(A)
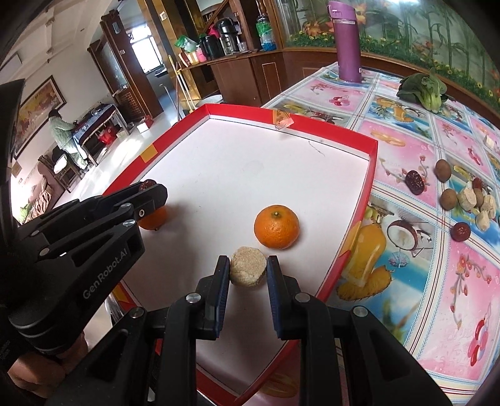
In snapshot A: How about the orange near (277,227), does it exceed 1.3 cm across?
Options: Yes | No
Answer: Yes
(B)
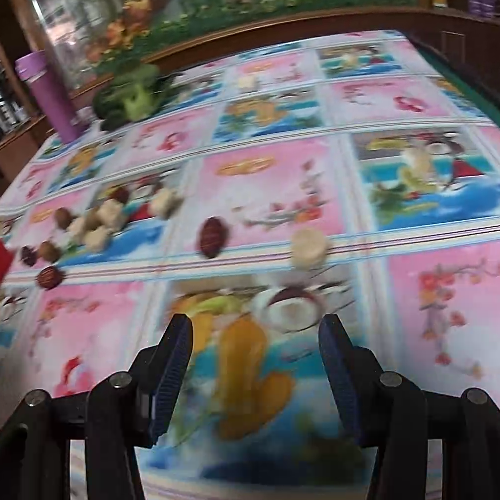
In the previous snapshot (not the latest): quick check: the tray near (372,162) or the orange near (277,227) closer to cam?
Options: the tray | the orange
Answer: the orange
